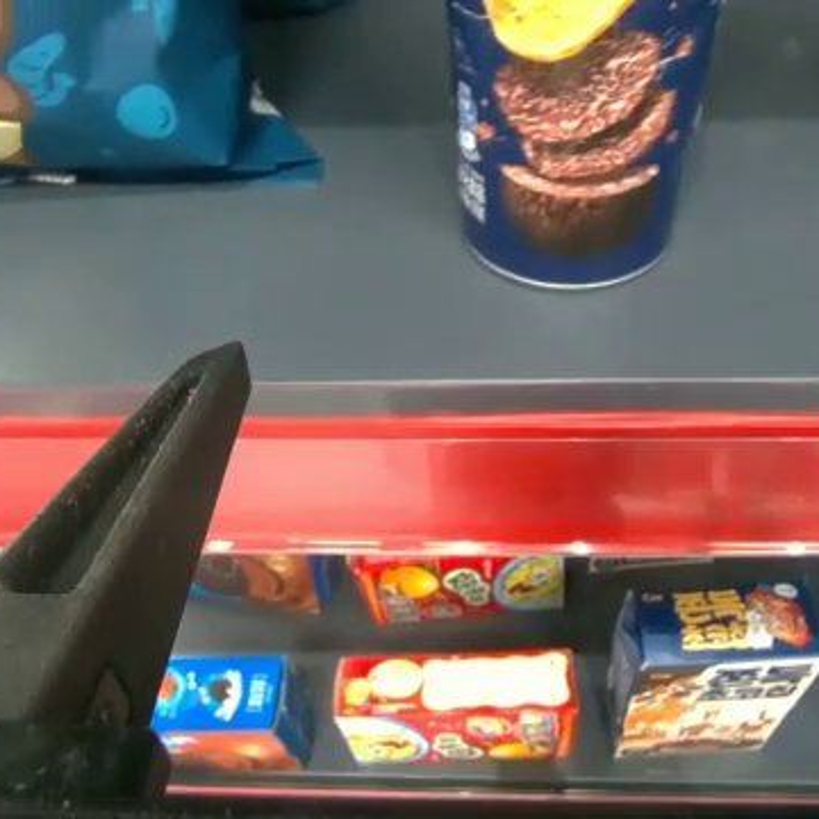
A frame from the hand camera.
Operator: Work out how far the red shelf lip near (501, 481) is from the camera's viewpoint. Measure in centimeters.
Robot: roughly 19.6 cm
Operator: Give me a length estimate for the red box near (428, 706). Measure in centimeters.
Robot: roughly 14.8 cm
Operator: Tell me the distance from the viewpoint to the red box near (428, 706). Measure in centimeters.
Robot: roughly 45.3 cm
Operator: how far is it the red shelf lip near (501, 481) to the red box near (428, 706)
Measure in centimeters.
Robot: roughly 30.5 cm
